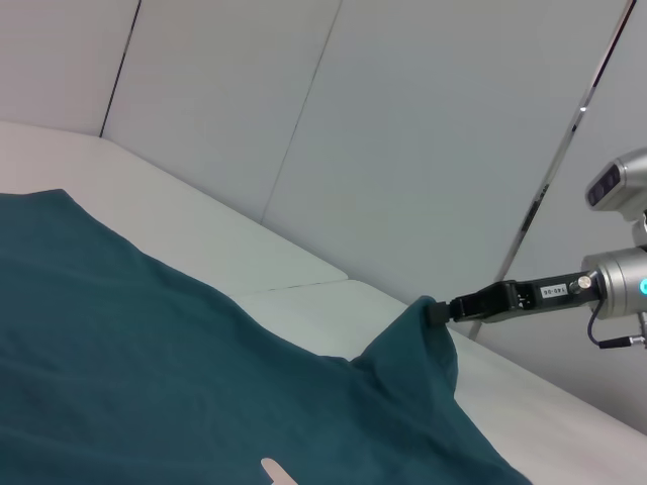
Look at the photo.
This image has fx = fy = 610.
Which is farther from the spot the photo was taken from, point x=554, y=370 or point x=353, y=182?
point x=353, y=182
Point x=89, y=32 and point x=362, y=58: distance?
about 47.4 centimetres
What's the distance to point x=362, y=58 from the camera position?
about 90.9 centimetres
